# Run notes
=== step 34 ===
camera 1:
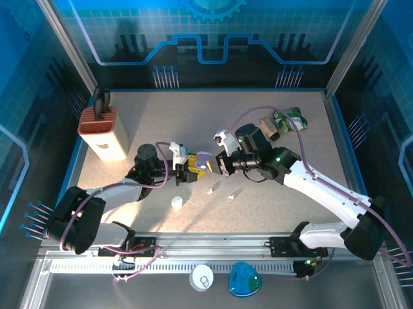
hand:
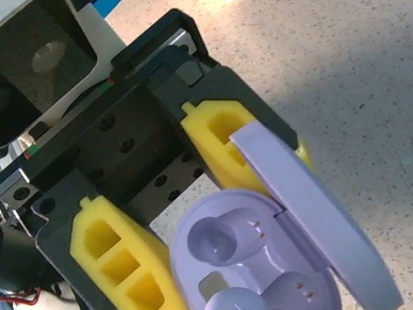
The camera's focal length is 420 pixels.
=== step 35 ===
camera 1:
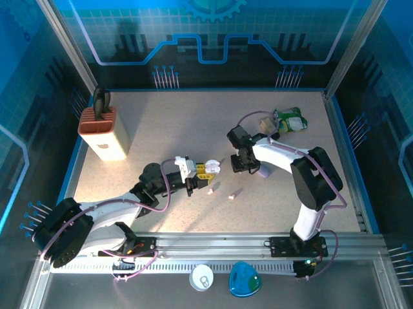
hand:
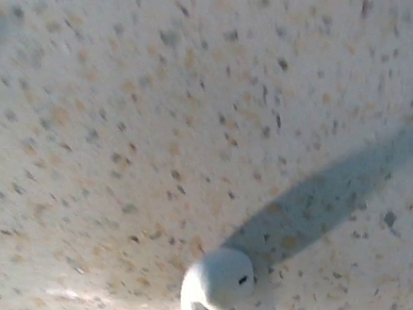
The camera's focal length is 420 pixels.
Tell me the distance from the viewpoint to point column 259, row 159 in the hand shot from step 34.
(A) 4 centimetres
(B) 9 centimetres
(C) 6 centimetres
B
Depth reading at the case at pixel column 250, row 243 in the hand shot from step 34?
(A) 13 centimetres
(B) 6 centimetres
A
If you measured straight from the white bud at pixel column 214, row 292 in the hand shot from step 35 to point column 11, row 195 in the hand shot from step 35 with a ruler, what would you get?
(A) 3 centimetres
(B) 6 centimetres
B
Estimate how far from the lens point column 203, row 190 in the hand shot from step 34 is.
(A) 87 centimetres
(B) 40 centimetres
B
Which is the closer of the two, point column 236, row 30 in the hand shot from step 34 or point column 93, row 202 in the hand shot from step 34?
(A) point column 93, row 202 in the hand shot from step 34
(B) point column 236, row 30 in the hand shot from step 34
A
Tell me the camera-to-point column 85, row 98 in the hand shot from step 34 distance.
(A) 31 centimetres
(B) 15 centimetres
B
